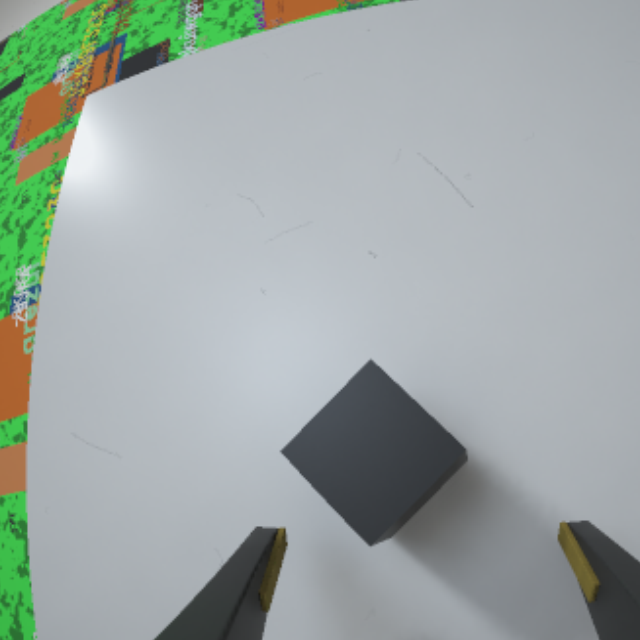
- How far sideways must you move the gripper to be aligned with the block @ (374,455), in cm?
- 1.3 centimetres left
